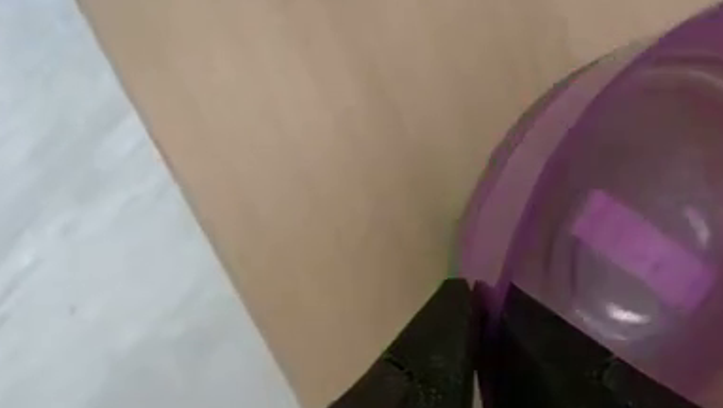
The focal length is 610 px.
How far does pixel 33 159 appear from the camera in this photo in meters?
0.316

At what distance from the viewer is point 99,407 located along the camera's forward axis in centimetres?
32.7

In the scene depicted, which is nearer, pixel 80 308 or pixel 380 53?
pixel 380 53

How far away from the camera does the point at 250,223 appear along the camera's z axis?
0.181 meters

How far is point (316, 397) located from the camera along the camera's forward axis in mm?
187

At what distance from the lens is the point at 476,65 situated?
0.188 m

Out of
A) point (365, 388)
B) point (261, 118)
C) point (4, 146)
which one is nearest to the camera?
point (365, 388)

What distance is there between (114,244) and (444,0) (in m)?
0.219

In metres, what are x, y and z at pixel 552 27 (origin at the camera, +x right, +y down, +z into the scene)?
(0.061, -0.056, 0.189)

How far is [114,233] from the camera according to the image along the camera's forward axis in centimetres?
32.2

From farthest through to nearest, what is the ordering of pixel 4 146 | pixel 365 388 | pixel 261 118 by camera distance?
1. pixel 4 146
2. pixel 261 118
3. pixel 365 388

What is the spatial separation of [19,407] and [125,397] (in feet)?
0.164

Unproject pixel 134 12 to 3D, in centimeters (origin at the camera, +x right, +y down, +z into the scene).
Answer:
(-6.1, -5.2, 17.3)

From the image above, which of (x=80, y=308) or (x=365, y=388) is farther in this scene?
(x=80, y=308)

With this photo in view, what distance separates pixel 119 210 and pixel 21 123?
62 mm

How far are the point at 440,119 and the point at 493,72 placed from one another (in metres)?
0.023

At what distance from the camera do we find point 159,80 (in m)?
0.175

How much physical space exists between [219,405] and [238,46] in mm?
220

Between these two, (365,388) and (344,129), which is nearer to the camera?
(365,388)

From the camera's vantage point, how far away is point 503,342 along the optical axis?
8.5 centimetres

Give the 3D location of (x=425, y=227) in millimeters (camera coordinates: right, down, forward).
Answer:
(21, 7, 191)

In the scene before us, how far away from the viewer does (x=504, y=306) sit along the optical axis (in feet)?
0.299

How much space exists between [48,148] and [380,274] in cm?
21.1
